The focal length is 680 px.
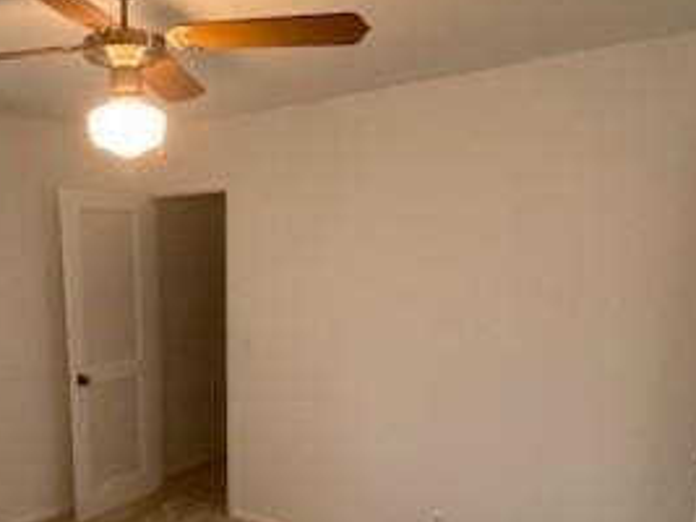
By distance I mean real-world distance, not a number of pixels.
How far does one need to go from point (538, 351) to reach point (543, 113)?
0.97 metres

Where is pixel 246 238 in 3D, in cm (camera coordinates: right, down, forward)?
(-61, -10, 393)

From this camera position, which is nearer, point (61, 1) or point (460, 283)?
point (61, 1)

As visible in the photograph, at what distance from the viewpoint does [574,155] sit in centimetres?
308

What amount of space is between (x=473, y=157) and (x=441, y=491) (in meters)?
1.55

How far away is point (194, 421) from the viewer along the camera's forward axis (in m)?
5.07

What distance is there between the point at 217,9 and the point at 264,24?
60 centimetres

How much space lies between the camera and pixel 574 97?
3.09 m

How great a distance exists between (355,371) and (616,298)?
124 centimetres

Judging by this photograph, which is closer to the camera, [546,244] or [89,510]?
[546,244]

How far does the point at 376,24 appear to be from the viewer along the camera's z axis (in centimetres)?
255

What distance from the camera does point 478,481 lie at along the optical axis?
10.7 feet

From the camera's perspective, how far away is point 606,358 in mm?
3013

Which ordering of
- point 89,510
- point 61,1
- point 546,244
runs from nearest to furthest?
1. point 61,1
2. point 546,244
3. point 89,510

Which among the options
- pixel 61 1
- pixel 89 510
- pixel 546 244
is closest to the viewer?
pixel 61 1

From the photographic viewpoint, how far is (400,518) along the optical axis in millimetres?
3456

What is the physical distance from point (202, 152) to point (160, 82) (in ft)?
6.33

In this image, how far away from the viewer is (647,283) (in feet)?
9.68

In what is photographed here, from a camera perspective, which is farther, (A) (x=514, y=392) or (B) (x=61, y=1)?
(A) (x=514, y=392)

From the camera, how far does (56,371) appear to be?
387 centimetres

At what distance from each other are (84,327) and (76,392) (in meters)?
0.39

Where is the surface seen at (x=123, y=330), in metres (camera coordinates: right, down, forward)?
(-1.43, 0.44, 4.13)

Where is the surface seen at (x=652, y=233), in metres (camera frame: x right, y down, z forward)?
(1.10, -0.06, 2.94)
